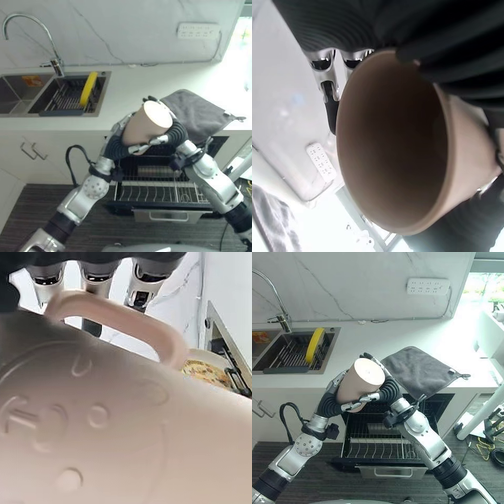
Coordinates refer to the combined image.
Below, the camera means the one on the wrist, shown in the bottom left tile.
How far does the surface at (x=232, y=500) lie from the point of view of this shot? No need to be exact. I'd estimate 10 centimeters.
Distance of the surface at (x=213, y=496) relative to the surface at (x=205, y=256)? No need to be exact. 77 centimeters or so.
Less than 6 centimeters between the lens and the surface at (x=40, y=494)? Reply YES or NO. NO
